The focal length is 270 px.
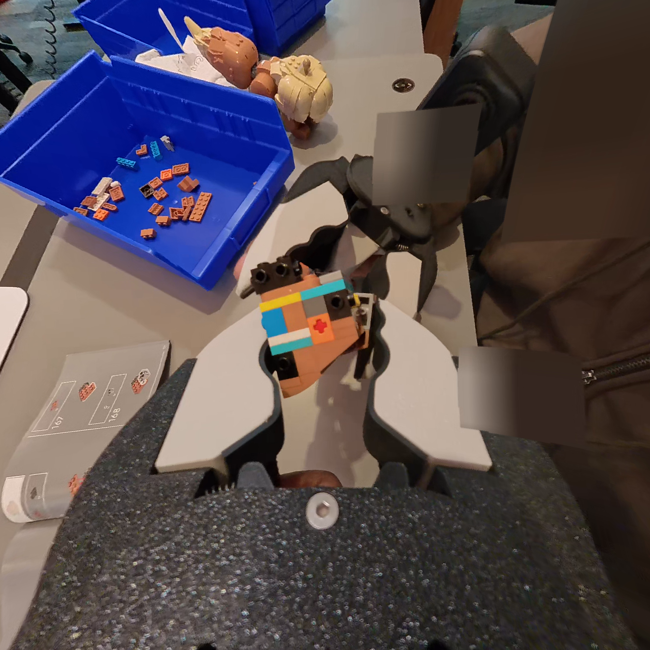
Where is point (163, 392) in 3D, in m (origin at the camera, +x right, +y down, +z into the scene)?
(-0.047, 0.020, 0.079)

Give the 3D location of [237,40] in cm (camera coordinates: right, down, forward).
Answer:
(-11.2, -36.3, 34.8)

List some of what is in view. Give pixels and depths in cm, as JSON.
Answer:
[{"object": "model", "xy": [302, 327], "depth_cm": 9.3}, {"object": "bench", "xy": [105, 299], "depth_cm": 34.7}, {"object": "blue bin", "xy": [246, 225], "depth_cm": 31.9}, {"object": "booklet", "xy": [98, 394], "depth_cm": 28.9}]

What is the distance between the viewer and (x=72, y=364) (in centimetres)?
31.7

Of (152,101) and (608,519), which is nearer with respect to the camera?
(608,519)

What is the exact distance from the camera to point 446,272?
1.048 ft

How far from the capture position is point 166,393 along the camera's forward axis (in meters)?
0.079

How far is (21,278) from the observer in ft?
1.206

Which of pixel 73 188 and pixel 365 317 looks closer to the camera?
pixel 365 317

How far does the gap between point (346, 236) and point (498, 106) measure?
0.101m

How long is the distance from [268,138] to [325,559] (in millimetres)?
397

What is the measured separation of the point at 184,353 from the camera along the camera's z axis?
1.030 ft

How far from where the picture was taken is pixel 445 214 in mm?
306

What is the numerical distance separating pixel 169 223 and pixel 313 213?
31.0 cm

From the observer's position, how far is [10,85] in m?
1.950

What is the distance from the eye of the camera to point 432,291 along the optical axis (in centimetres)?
31.3

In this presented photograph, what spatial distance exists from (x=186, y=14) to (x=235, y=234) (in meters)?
0.697

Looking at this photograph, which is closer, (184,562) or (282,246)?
(184,562)
